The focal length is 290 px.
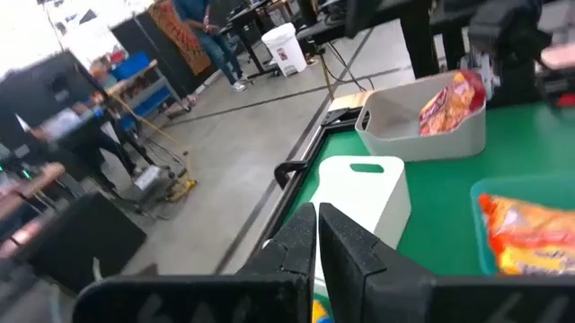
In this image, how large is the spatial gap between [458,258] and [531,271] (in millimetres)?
95

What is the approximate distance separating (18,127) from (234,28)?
3019mm

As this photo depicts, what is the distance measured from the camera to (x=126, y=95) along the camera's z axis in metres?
4.560

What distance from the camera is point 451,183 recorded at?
42.8cm

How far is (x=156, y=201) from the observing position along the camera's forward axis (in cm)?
305.8

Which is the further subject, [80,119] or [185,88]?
[185,88]

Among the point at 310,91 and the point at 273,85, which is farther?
the point at 273,85

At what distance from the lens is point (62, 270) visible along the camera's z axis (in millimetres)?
1970

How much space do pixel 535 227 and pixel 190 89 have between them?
5.906 meters

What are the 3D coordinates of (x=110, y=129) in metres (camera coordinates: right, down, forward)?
(-2.010, -0.389, 3.243)

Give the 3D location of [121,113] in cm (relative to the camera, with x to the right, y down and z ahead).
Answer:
(-178.8, -54.0, 307.2)

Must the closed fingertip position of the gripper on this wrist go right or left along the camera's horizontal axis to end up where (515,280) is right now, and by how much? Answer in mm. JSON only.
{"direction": "right", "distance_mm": 17}

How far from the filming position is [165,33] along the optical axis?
5294 mm

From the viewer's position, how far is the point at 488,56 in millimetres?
495

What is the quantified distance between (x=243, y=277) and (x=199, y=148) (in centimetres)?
380.9

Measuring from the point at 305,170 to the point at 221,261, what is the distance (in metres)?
1.501

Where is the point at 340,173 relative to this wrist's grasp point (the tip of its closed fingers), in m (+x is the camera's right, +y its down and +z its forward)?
(0.070, -0.004, 0.360)

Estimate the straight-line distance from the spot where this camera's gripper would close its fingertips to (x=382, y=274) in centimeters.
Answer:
5.2

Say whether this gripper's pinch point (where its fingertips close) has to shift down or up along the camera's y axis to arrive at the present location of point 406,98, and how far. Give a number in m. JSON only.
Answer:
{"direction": "up", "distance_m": 0.148}

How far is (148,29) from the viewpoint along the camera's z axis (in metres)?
5.079

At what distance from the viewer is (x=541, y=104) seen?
0.461m

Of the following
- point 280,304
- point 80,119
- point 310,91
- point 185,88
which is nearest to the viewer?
point 280,304

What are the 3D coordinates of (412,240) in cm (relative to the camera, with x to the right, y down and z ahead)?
(16.4, 10.3, 38.7)

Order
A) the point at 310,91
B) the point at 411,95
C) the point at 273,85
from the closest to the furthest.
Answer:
the point at 411,95 < the point at 310,91 < the point at 273,85

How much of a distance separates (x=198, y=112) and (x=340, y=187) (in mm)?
4960

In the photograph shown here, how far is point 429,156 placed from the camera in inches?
18.65
